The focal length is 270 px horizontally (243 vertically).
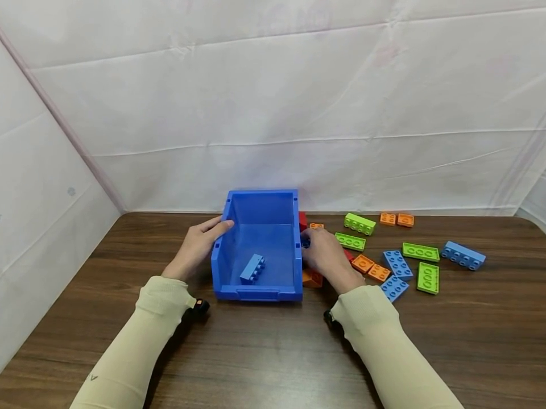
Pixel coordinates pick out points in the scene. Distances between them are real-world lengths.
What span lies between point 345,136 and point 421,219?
0.30m

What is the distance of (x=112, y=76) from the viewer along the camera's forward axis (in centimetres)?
44.6

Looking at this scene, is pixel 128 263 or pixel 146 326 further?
pixel 128 263

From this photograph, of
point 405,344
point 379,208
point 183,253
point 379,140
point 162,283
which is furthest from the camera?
point 379,208

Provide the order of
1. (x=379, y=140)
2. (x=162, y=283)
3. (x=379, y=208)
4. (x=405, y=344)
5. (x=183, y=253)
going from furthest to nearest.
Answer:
(x=379, y=208) → (x=379, y=140) → (x=183, y=253) → (x=162, y=283) → (x=405, y=344)

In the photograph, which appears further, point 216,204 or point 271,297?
point 216,204

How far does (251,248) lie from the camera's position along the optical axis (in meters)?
0.59

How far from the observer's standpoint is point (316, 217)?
0.67 metres

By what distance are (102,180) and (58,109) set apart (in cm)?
19.6

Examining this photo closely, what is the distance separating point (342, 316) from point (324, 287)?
4.49 inches

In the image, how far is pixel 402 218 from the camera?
0.64 m

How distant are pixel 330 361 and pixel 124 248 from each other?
0.51 meters

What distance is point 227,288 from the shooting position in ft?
1.50

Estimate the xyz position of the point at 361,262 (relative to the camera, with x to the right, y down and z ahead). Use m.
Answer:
(0.176, 0.128, 0.548)

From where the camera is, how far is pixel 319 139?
0.55 m

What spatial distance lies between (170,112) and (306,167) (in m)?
0.30

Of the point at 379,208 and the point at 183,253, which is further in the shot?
the point at 379,208

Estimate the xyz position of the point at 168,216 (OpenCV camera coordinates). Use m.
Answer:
(-0.271, 0.034, 0.679)

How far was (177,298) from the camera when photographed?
1.324ft

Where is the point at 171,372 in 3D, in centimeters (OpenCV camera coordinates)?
(-15.8, 29.1, 41.0)

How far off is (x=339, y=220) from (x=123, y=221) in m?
0.56

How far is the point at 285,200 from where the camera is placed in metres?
0.61

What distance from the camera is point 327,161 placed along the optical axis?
1.906 feet
